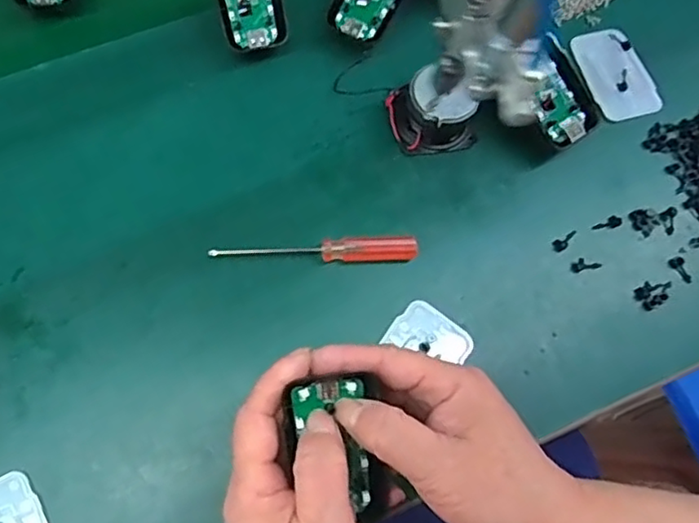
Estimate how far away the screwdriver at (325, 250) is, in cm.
37.9
